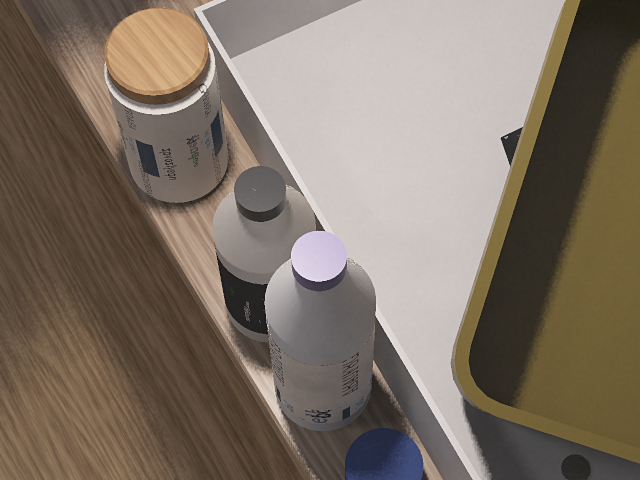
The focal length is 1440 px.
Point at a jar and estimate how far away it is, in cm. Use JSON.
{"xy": [167, 104], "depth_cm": 89.2}
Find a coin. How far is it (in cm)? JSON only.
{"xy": [575, 467], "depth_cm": 91.6}
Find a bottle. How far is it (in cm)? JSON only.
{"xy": [256, 242], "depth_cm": 84.8}
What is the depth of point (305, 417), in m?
0.915
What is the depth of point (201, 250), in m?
0.991
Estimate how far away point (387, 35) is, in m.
1.063
